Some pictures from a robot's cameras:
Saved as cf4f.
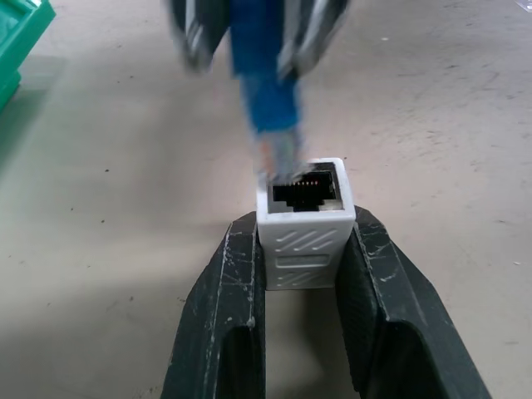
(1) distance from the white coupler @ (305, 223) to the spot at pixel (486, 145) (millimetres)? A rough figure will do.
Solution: ~94 millimeters
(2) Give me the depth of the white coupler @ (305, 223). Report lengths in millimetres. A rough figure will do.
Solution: It's roughly 70 millimeters from the lens.
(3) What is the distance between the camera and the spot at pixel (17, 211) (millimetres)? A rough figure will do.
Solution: Looks like 111 millimeters.
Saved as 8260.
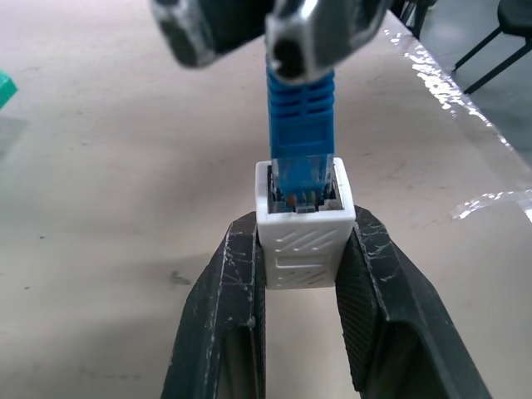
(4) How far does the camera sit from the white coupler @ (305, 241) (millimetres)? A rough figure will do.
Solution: 77 millimeters.
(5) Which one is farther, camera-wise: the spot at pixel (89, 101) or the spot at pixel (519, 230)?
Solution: The spot at pixel (89, 101), by depth.
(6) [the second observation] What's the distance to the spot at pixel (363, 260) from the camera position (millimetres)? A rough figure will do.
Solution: 69 millimeters or so.
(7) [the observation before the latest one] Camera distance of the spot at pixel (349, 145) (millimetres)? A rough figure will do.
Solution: Looks like 124 millimeters.
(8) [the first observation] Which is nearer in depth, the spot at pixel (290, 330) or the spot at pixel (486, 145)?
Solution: That would be the spot at pixel (290, 330).
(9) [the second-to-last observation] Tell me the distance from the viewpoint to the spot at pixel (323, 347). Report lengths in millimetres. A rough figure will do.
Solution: Looks like 83 millimeters.
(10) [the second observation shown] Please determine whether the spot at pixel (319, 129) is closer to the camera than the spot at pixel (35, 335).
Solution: Yep
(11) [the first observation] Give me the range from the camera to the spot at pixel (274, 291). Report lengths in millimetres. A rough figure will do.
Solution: Around 91 millimeters.
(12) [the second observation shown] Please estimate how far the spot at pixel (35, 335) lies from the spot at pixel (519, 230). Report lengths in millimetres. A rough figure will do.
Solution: That's roughly 179 millimeters.
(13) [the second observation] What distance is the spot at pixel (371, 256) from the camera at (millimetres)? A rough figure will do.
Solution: Around 69 millimeters.
